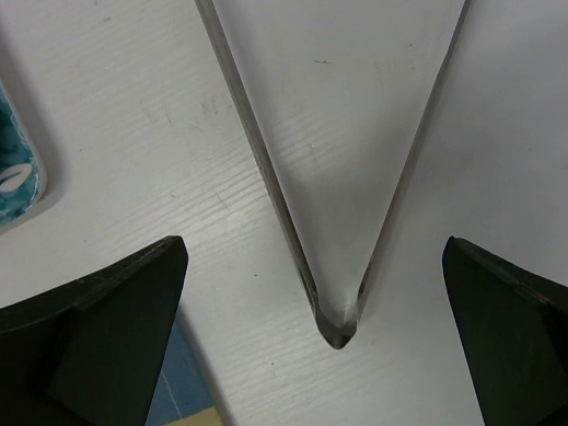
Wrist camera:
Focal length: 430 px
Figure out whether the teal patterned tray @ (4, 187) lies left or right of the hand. left
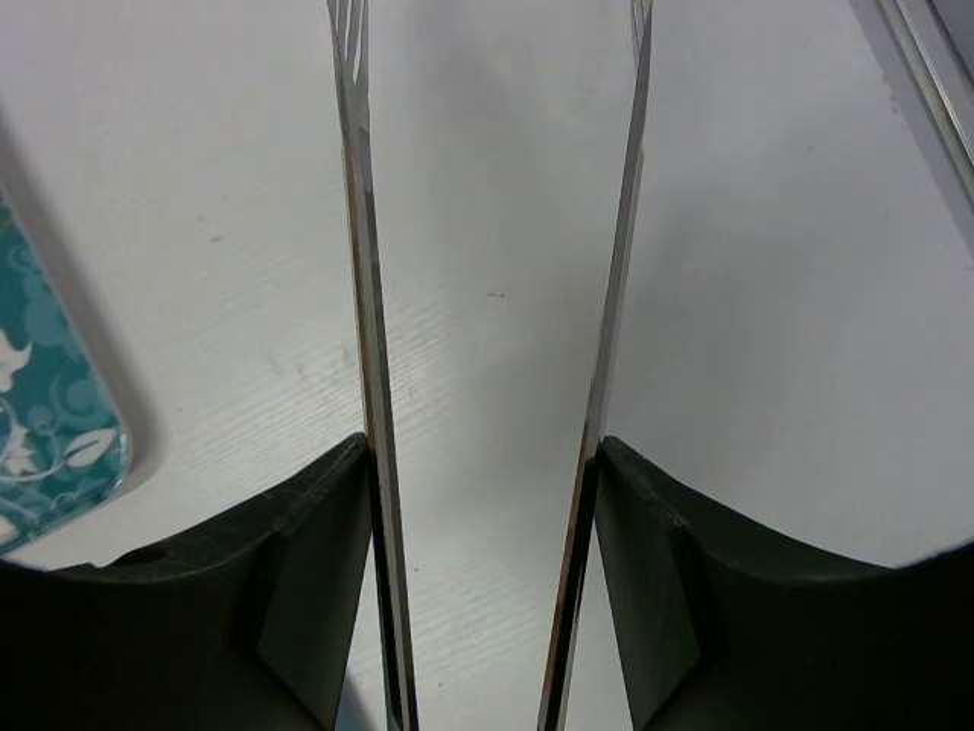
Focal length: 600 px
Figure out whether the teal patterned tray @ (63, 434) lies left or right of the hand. left
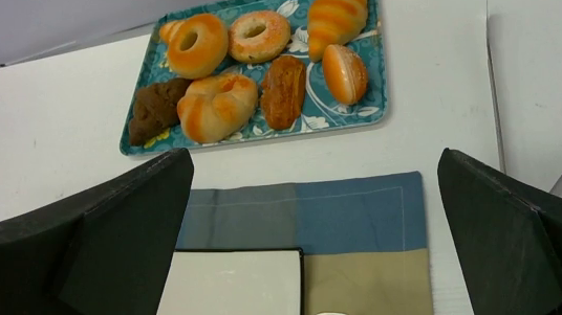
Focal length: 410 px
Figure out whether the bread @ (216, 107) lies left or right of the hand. left
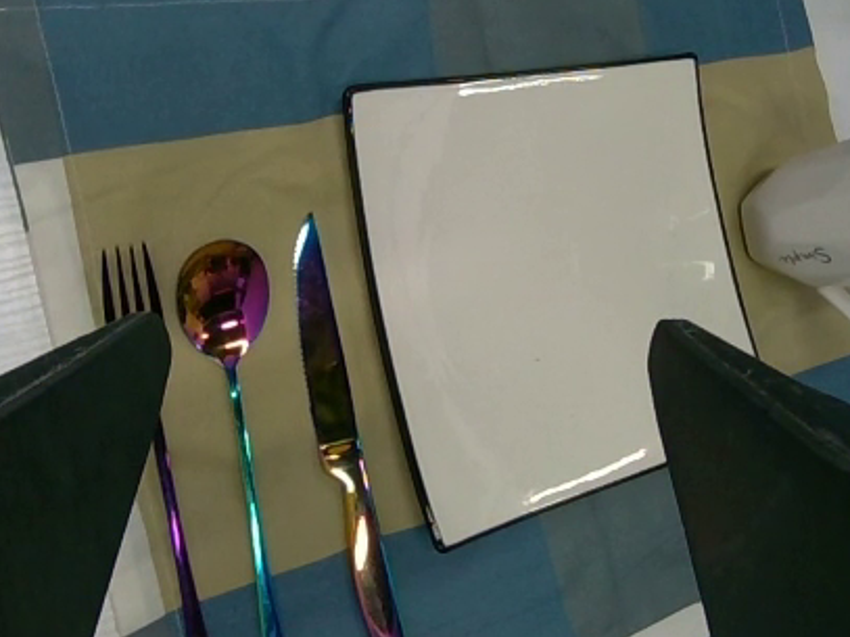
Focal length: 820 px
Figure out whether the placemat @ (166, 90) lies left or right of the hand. left
